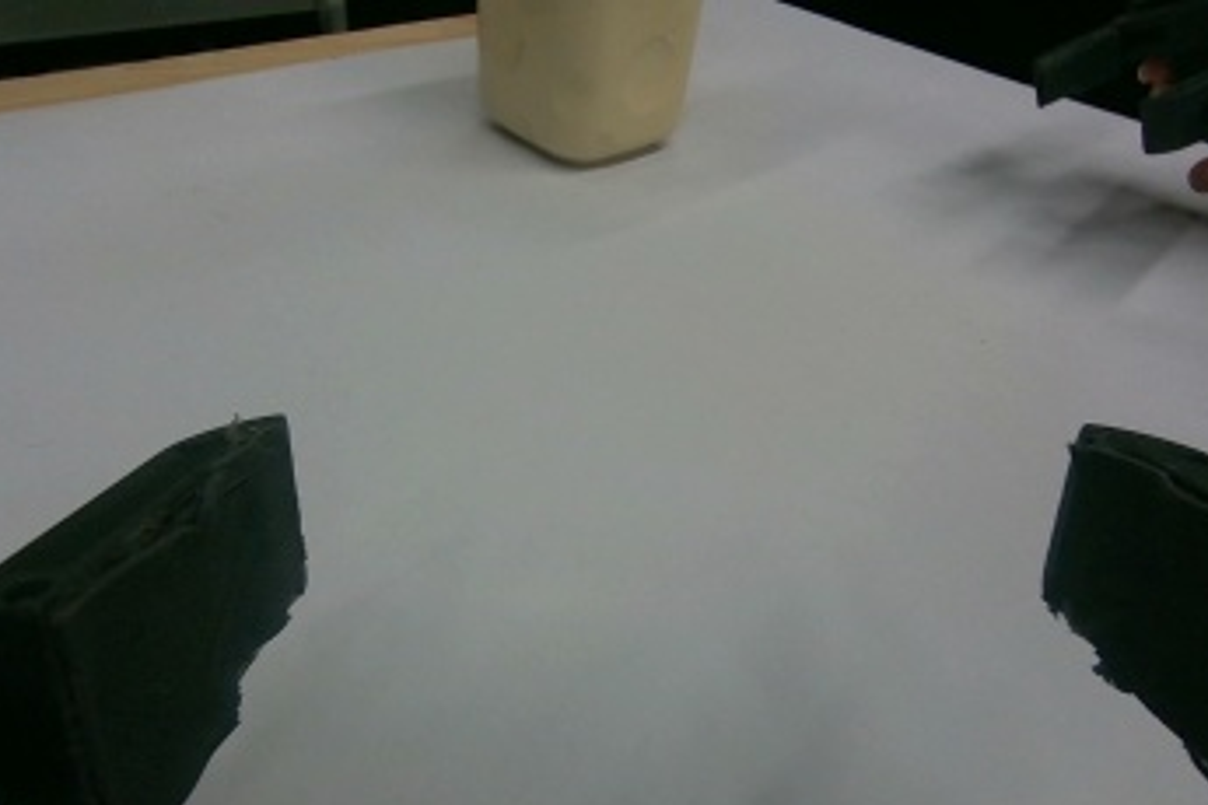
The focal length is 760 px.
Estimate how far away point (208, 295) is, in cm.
25.5
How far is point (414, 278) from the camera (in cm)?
27.6
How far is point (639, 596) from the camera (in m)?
0.186
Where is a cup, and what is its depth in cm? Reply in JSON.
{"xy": [586, 71], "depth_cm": 32.4}
